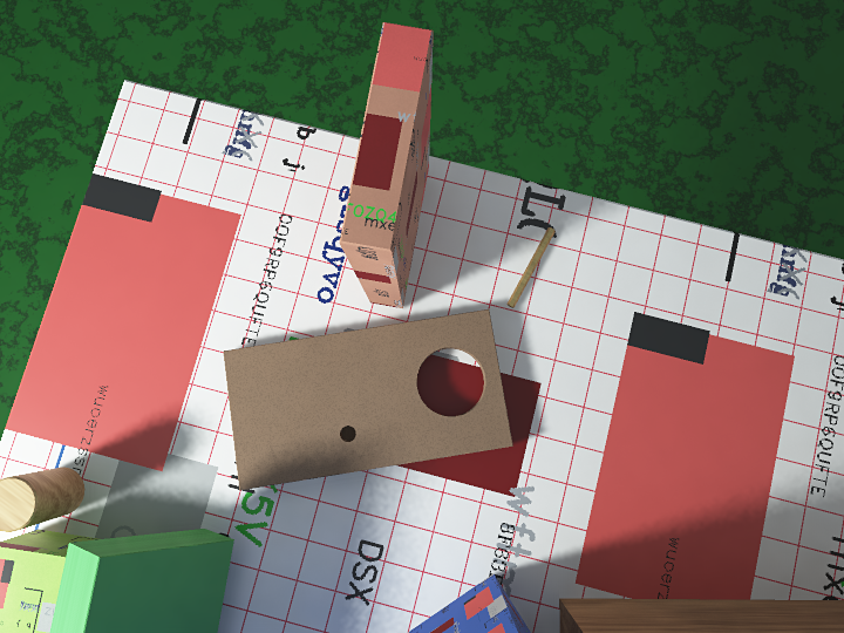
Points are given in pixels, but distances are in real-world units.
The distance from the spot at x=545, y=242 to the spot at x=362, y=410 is 6.6 inches.
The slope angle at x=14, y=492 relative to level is 0°.
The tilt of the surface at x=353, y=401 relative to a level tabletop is 0°.
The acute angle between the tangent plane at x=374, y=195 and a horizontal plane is 0°.
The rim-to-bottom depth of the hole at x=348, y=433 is 0.4 inches.
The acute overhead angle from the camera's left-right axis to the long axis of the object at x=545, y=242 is 61°.
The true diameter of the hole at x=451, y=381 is 1.8 inches.
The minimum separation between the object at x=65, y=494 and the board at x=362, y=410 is 4.1 inches.
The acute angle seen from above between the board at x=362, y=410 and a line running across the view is 9°.
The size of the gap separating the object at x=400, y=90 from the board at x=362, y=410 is 0.4 inches.
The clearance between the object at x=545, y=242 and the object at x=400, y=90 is 2.7 inches.
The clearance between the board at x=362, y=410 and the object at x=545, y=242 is 0.6 inches.
